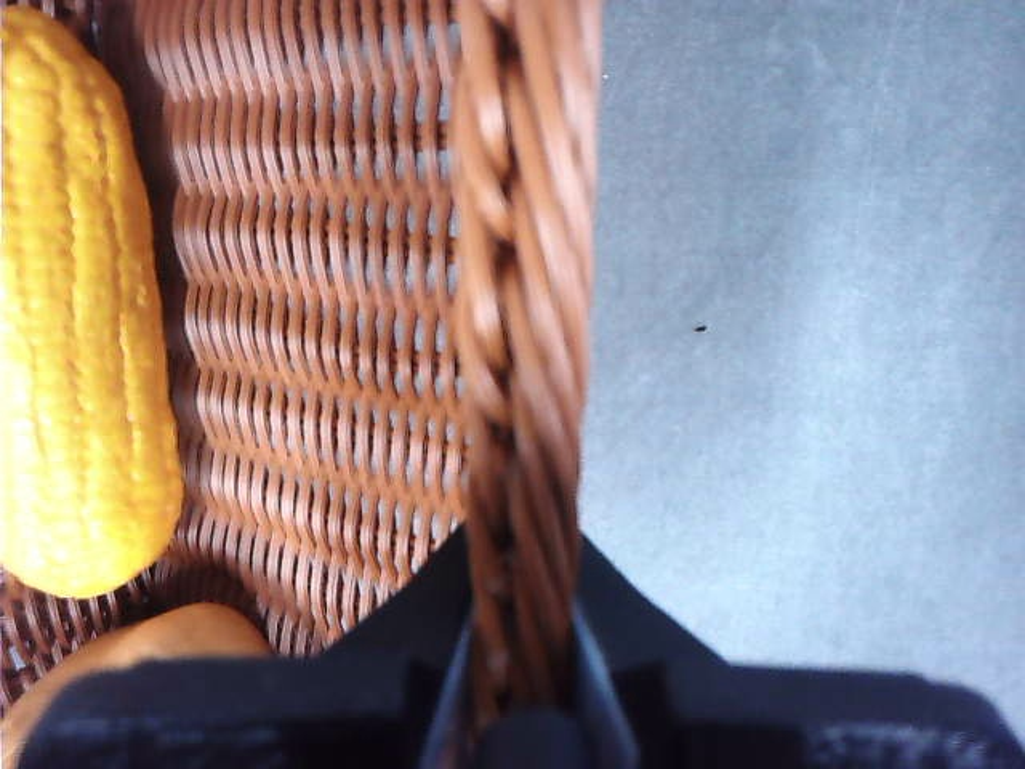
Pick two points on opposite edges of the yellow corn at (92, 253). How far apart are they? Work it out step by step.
Actual size ~ 14.3 cm
Endpoints: (92, 56), (92, 596)
Size in the image = 596 - 56 = 540 px
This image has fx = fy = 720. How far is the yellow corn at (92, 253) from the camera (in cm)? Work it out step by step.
Distance from the camera = focal length * actual size / size in the image = 720 * 14.3 / 540 = 19.1 cm
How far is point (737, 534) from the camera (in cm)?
34.1
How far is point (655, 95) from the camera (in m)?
0.325
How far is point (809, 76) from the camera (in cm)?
31.9
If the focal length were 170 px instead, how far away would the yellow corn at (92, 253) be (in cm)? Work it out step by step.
Distance from the camera = focal length * actual size / size in the image = 170 * 14.3 / 540 = 4.5 cm
